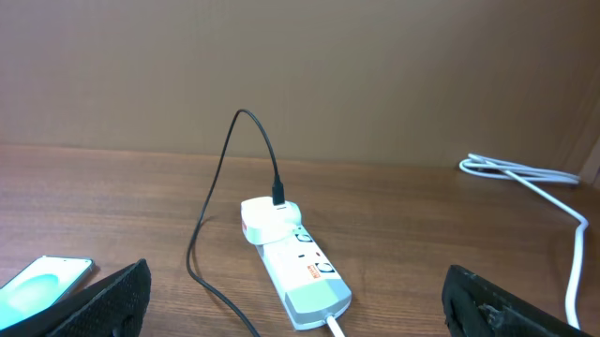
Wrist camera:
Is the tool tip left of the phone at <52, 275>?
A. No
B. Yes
A
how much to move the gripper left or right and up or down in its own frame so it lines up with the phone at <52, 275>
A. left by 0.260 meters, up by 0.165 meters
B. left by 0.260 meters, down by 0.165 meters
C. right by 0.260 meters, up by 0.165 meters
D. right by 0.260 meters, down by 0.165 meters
B
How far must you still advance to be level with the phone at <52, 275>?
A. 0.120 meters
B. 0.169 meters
B
